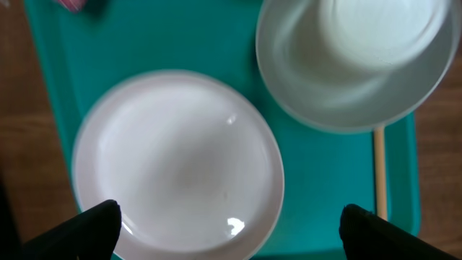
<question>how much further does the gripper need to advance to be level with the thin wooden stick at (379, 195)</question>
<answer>approximately 8.7 cm</answer>
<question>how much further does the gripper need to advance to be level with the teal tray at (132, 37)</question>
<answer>approximately 14.3 cm</answer>
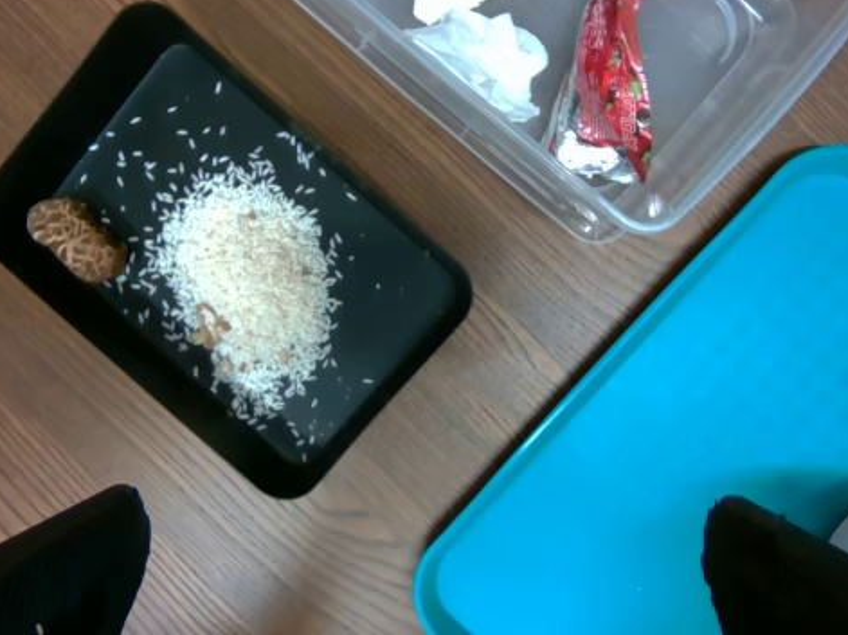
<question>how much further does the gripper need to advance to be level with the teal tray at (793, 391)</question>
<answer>approximately 24.6 cm</answer>
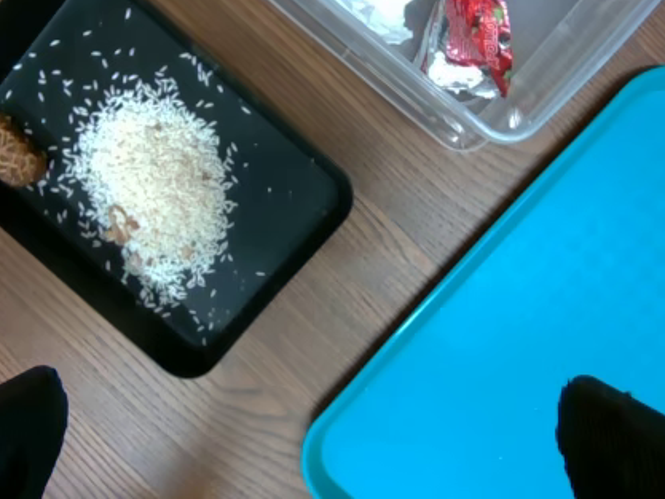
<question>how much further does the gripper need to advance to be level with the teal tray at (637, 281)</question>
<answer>approximately 24.6 cm</answer>
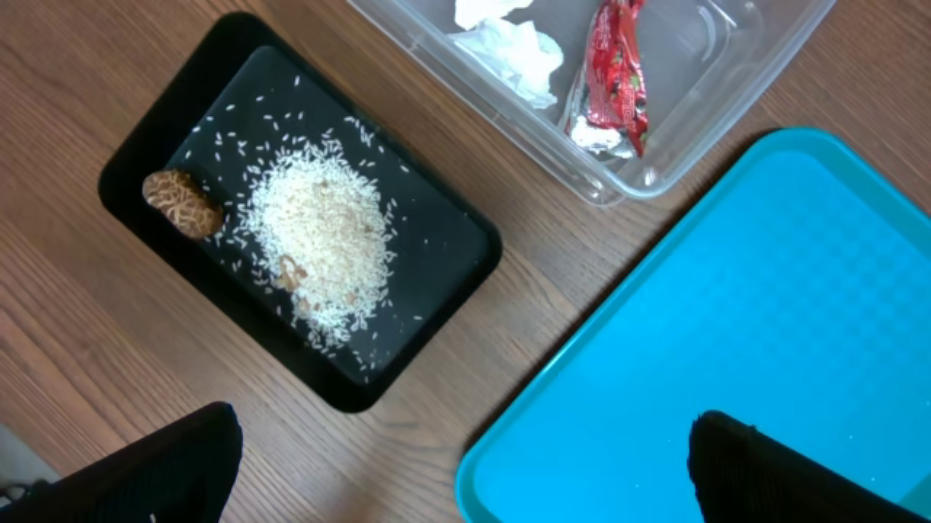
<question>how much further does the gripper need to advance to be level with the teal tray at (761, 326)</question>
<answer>approximately 24.6 cm</answer>
